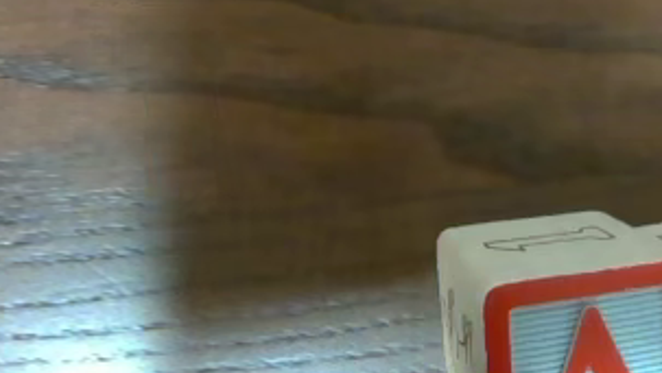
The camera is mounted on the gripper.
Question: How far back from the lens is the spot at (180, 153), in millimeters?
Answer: Around 112 mm

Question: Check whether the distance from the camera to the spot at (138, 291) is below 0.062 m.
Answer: No

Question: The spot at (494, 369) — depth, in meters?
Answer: Around 0.090 m

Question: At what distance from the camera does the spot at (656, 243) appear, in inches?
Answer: Around 3.9 in

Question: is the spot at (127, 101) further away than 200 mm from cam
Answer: No

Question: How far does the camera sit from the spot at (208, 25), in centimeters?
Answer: Around 10.9 cm

